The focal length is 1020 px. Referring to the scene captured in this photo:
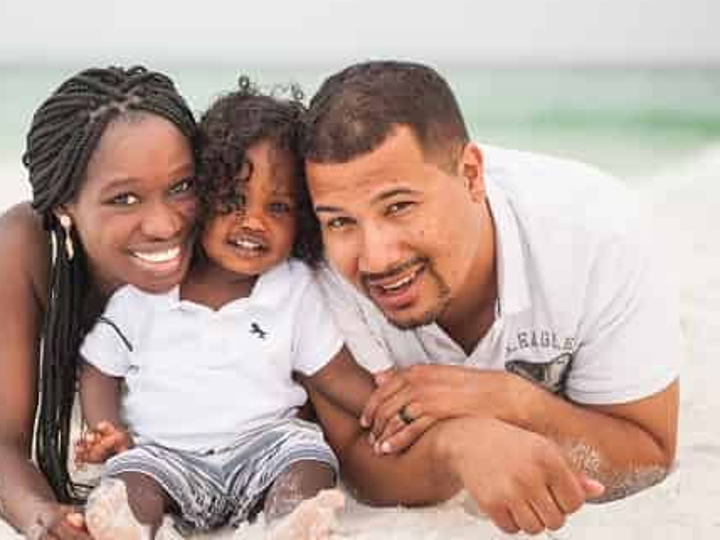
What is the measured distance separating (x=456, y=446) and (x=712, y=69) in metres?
25.0

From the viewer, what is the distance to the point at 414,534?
288 centimetres

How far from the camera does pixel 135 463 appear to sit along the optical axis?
3.00 metres

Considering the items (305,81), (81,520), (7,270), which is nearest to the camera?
(81,520)

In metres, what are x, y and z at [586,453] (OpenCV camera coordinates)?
(0.69, 0.56, 3.14)

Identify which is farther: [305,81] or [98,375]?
[305,81]

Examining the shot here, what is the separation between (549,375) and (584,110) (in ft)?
58.1

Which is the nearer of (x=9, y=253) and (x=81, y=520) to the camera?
(x=81, y=520)

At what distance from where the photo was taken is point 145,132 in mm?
3029

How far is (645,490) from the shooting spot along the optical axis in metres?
3.26

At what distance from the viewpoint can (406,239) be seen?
2.98m

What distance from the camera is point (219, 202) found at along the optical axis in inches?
121

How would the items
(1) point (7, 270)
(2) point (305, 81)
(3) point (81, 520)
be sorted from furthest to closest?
1. (2) point (305, 81)
2. (1) point (7, 270)
3. (3) point (81, 520)

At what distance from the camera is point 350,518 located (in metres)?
3.09

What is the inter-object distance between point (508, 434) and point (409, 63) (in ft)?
3.82

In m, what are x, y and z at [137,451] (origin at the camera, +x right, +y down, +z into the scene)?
(-0.68, 0.55, 3.06)

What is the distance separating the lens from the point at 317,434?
3179 mm

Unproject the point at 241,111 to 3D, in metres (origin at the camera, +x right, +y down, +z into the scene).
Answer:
(-0.37, -0.49, 3.12)

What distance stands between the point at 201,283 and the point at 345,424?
2.15 feet

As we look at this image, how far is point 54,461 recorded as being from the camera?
3251 mm

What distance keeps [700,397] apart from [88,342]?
254 cm

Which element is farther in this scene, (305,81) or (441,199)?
(305,81)

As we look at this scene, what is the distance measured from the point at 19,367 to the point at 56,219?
506 mm
